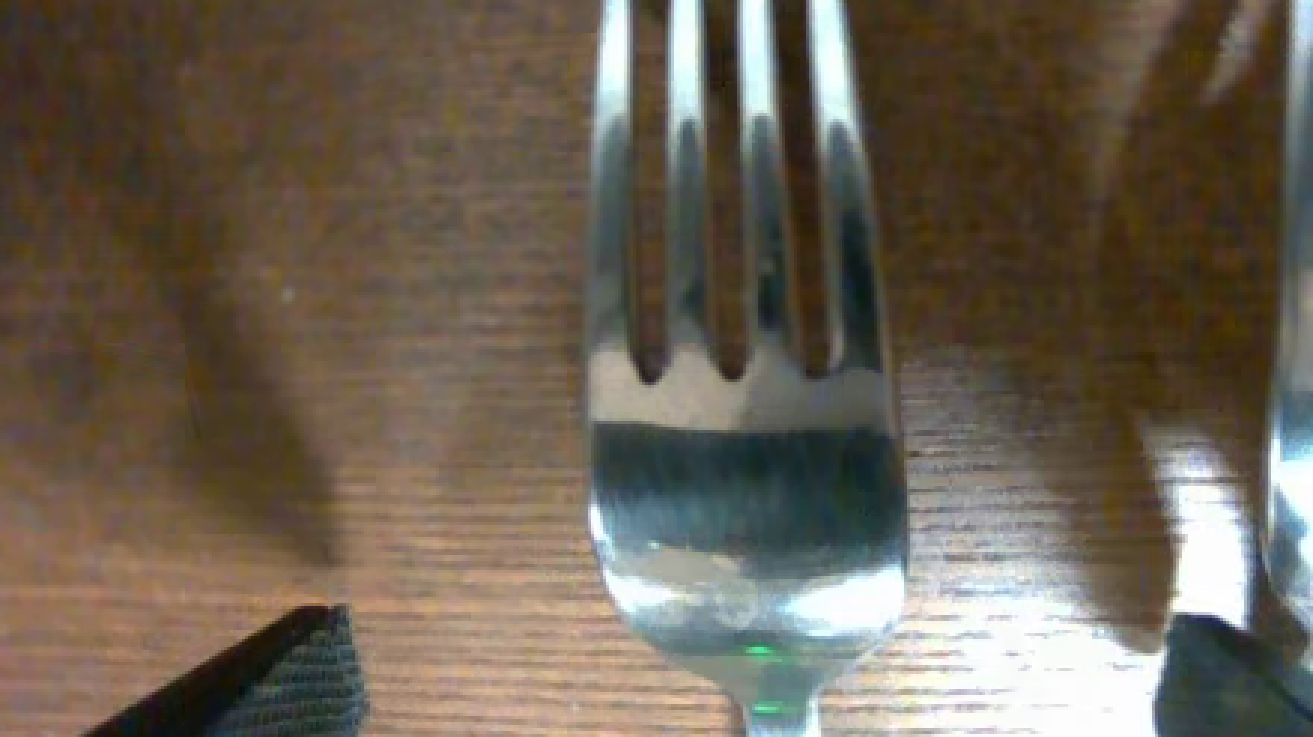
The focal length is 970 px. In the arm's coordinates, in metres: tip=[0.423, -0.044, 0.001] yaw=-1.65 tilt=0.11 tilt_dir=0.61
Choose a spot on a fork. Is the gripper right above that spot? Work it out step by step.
Fork: pixel (747, 517)
Spot straight below the gripper: (747, 659)
Offset right in the image ≈ 0.001 m
Offset up in the image ≈ 0.022 m
Image right, in the arm's axes = (cos(yaw), sin(yaw)) = (cos(-1.65), sin(-1.65)) = (-0.079, -0.997)
Image up, in the arm's axes = (-sin(yaw), cos(yaw)) = (0.997, -0.079)
Move = offset right * image right + offset up * image up = 0.001 * (-0.079, -0.997) + 0.022 * (0.997, -0.079) = (0.022, -0.003) m
Target = tip + move = (0.423, -0.044) + (0.022, -0.003) = (0.445, -0.047) m
Length of the move = sqrt(0.022^2 + (-0.003)^2) = 0.022 m
Lined up (within 0.02 m)? 0.022 >= 0.02, so no
